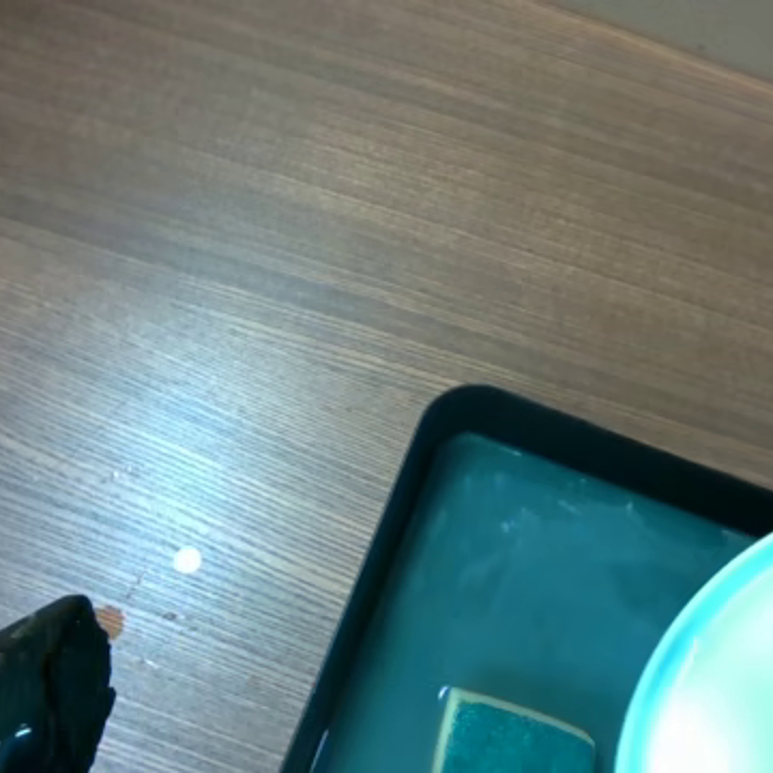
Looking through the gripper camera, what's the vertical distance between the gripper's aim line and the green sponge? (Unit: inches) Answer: down: 6.0 inches
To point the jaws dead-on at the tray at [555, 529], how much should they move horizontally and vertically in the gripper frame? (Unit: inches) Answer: right: 1.8 inches and down: 4.7 inches
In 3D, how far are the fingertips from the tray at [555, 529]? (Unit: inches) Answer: 8.7 inches
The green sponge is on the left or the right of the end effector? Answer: right
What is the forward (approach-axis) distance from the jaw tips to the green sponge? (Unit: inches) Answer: 3.9 inches
